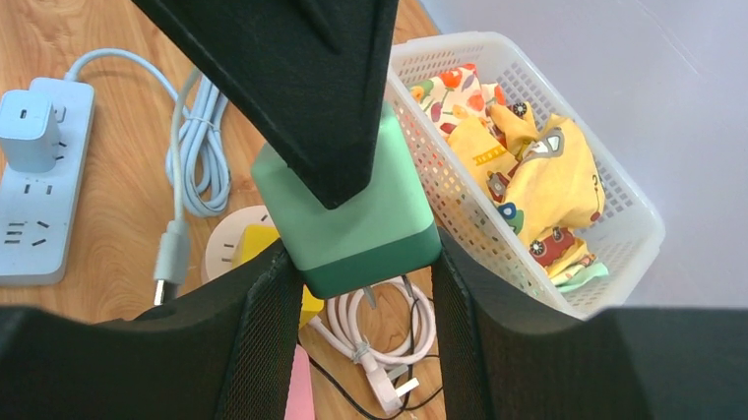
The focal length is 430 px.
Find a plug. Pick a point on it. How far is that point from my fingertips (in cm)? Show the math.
Where the fingertips would meet: at (368, 237), depth ≈ 14.9 cm
Plug: at (26, 130), depth ≈ 28.3 cm
Forward = object depth − fingertip depth = 28.3 − 14.9 = 13.4 cm
Right of the fingertips ≈ -23.7 cm
Down from the fingertips ≈ -5.4 cm
Straight-line distance = √(forward² + right² + down²) = √(13.4² + (-23.7)² + (-5.4)²) = 27.8 cm
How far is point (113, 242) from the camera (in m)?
0.335
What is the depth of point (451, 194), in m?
0.449
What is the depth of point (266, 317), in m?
0.096
